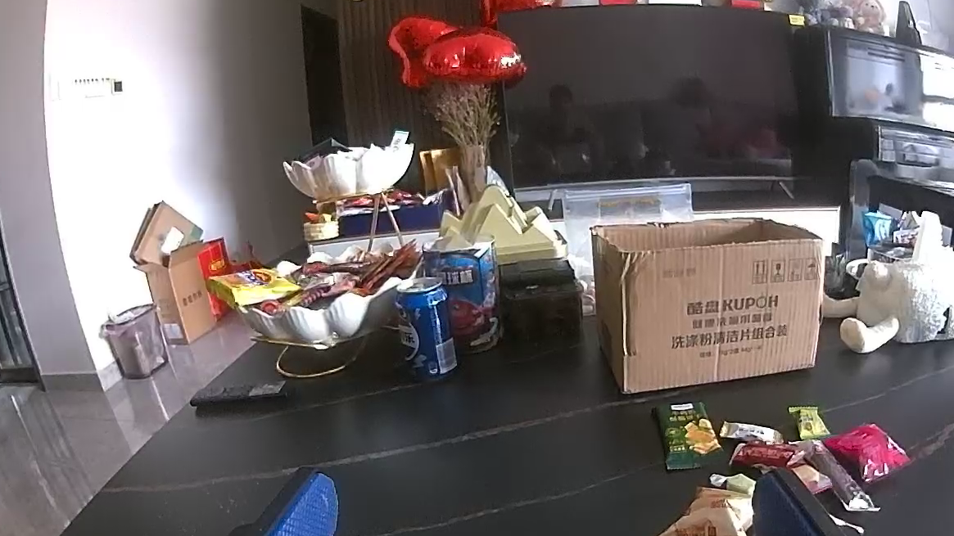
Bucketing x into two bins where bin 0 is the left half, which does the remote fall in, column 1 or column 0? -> column 0
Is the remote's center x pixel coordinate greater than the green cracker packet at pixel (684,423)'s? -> no
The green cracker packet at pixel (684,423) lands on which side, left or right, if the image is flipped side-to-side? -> left
